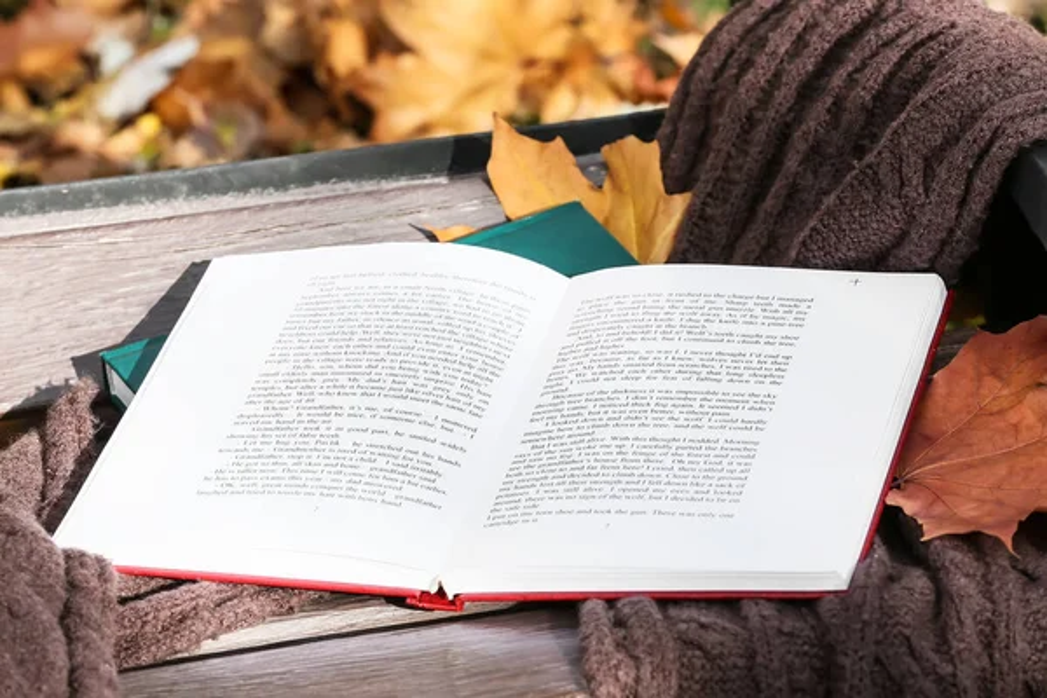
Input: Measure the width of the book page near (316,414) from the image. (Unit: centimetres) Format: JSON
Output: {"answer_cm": 12.7}
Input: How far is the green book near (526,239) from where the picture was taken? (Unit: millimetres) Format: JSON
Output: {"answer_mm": 753}
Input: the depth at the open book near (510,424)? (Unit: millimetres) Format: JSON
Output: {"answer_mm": 651}
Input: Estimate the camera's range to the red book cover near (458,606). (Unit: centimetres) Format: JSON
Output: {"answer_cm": 60.5}
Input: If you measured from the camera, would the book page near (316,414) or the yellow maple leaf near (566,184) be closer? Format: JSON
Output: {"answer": "book page"}
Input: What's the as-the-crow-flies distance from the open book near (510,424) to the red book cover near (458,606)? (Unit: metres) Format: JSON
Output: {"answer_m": 0.074}
